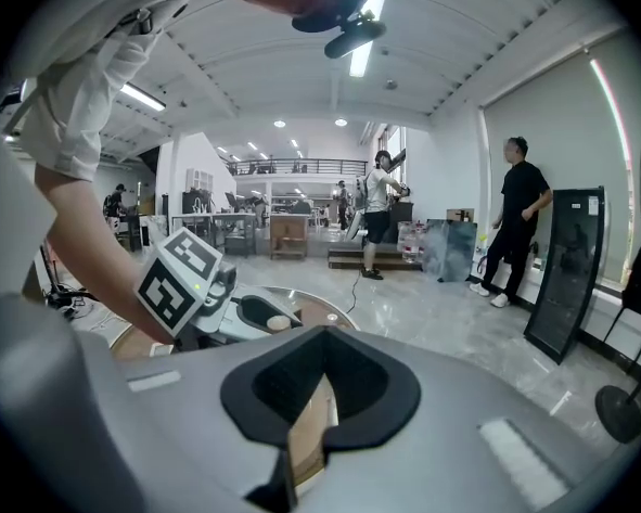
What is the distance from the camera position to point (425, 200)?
8.601 ft

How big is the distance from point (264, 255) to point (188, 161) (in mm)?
3125

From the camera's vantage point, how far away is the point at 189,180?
308.8 cm

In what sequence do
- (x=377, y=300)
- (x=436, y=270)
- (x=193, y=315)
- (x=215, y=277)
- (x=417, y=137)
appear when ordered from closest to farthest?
1. (x=193, y=315)
2. (x=215, y=277)
3. (x=377, y=300)
4. (x=436, y=270)
5. (x=417, y=137)

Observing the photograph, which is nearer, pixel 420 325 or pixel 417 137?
pixel 420 325

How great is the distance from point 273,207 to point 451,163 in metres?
3.859

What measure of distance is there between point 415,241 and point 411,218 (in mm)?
819

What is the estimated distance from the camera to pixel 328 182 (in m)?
3.838

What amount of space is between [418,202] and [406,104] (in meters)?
1.842

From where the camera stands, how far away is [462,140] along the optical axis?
1.533 meters

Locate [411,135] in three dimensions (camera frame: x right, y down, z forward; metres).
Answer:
(1.950, -2.603, 2.703)

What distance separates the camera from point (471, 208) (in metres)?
1.628

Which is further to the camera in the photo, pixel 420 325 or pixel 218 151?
pixel 218 151

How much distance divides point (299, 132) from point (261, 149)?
42.52 inches

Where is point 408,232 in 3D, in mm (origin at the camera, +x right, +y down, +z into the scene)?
(1436, -381, 2456)

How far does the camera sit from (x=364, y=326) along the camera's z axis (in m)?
1.049

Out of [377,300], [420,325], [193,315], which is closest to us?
[193,315]

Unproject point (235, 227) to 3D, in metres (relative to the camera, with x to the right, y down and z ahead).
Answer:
(-1.638, -0.551, 2.953)

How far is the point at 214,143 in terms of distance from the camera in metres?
3.480

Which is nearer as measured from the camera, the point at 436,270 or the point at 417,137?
the point at 436,270

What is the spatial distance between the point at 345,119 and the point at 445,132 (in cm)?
172.4

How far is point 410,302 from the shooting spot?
1341mm

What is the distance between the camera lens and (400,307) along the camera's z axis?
50.13 inches
